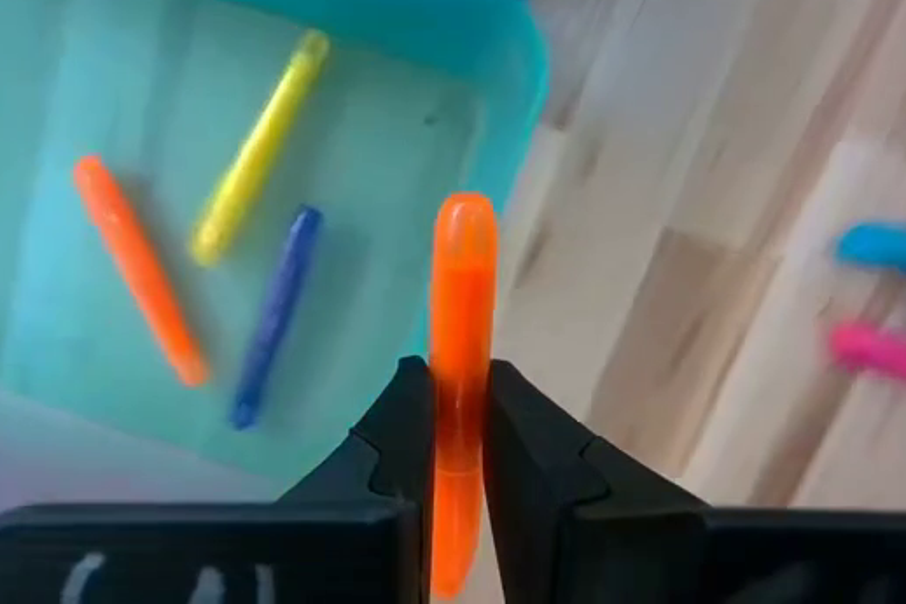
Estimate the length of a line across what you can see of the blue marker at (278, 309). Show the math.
Real size ≈ 8.6 cm
Edge pixels: (237, 428), (314, 207)
Size in the image = √((314 − 237)² + (428 − 207)²) = 234 px
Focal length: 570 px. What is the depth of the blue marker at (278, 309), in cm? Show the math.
Depth = focal length × real size / size in the image = 570 × 8.6 / 234 = 20.9 cm
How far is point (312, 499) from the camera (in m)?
0.059
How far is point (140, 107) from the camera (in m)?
0.195
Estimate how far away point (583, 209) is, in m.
0.195
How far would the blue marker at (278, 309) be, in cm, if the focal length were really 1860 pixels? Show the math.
Depth = focal length × real size / size in the image = 1860 × 8.6 / 234 = 68.4 cm
